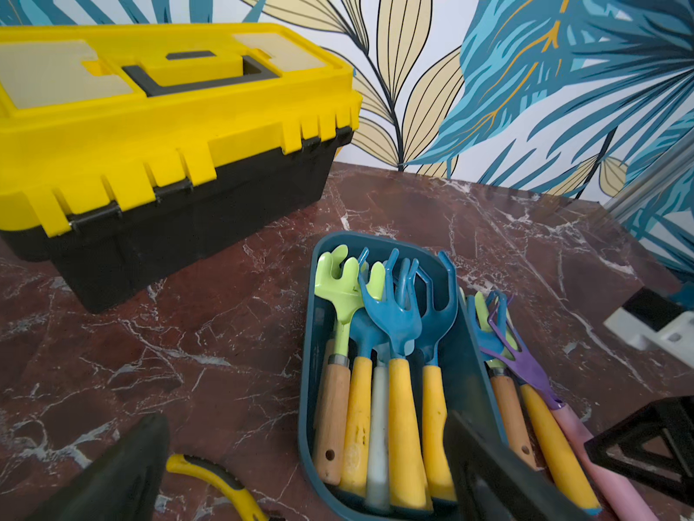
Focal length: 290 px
[request] So how far away from us is the yellow-lidded toolbox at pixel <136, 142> in this picture?
Options: 0.203 metres | 0.144 metres
[reply] 0.203 metres
[request] Operator check: the yellow-lidded toolbox left or right of TCP?
Options: right | left
[reply] left
[request] To grab the storage box at pixel <469, 395>, do I steer left or right?
Options: left | right
[reply] right
[request] Homework: in the wrist camera image, how far above or below the gripper axis is the yellow-lidded toolbox?
Options: up 0.065 metres | down 0.065 metres
[reply] up 0.065 metres
[request] What advance is still needed to bring the fingertips level with the storage box at pixel <469, 395>?
Options: 0.124 metres | 0.212 metres
[reply] 0.124 metres
